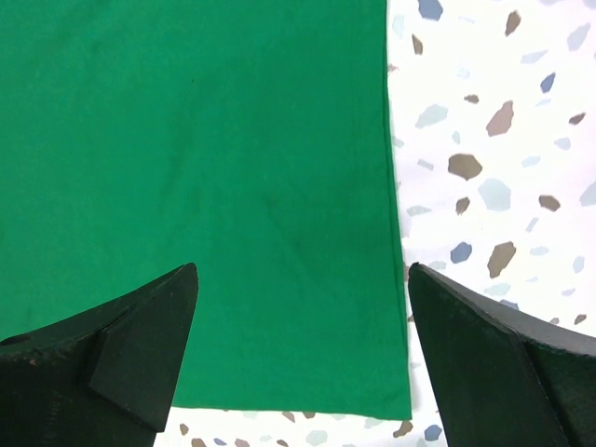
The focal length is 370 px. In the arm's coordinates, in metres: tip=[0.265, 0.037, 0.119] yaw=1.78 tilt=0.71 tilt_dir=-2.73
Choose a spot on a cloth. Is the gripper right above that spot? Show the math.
Cloth: at (211, 134)
Where the gripper would land: (330, 227)
Offset right in the image ≈ -0.083 m
Offset up in the image ≈ 0.064 m
Image right, in the arm's axes = (cos(yaw), sin(yaw)) = (cos(1.78), sin(1.78)) = (-0.208, 0.978)
Image up, in the arm's axes = (-sin(yaw), cos(yaw)) = (-0.978, -0.208)
Move = offset right × image right + offset up × image up = -0.083 × (-0.208, 0.978) + 0.064 × (-0.978, -0.208) = (-0.045, -0.094) m
Goal = tip + move = (0.265, 0.037) + (-0.045, -0.094) = (0.220, -0.057) m
Distance to move = √((-0.045)² + (-0.094)²) = 0.104 m
Lined up (within 0.02 m)? 0.104 ≥ 0.02, so no
